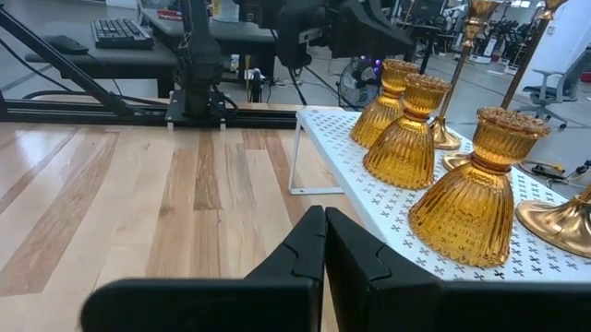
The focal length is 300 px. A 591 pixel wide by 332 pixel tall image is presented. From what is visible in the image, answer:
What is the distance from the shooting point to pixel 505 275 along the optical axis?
7.42 inches

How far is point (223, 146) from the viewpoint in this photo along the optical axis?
589 millimetres

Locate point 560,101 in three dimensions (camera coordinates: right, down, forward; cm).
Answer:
(319.2, -78.5, 358.0)

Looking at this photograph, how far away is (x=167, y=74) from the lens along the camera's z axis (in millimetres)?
874

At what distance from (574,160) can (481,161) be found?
156.52 inches

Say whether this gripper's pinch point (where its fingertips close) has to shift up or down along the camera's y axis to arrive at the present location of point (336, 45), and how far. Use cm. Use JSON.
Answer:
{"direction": "up", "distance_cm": 14.6}

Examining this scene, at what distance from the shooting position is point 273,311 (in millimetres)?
35

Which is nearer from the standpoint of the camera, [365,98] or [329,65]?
[365,98]

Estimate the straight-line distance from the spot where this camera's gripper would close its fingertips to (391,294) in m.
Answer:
0.06

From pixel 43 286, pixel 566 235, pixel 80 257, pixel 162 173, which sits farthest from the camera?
pixel 162 173

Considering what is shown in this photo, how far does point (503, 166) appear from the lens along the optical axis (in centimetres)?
18.4

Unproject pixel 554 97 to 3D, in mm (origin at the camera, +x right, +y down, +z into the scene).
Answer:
(3092, -834, 3554)

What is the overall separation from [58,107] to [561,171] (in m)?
3.71

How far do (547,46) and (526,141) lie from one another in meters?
4.80

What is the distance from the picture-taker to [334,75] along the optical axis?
3.89 m

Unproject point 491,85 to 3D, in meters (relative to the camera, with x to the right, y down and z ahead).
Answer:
(3.006, -1.256, 4.568)

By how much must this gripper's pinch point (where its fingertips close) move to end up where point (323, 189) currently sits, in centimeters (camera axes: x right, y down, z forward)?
(3.5, 1.9, 38.9)

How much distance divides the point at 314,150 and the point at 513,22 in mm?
5346

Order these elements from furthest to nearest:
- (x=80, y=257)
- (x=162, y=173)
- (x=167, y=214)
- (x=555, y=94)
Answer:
1. (x=555, y=94)
2. (x=162, y=173)
3. (x=167, y=214)
4. (x=80, y=257)

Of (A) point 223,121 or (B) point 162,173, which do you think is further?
(A) point 223,121

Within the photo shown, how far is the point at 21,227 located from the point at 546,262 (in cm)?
51.1

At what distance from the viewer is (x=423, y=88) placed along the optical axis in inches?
9.85

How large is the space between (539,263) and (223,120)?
578 millimetres

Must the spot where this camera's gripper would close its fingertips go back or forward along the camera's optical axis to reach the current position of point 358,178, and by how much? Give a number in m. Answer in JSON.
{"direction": "forward", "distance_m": 0.162}

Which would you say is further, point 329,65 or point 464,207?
point 329,65

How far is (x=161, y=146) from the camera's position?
55.6cm

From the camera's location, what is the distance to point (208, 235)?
0.37 metres
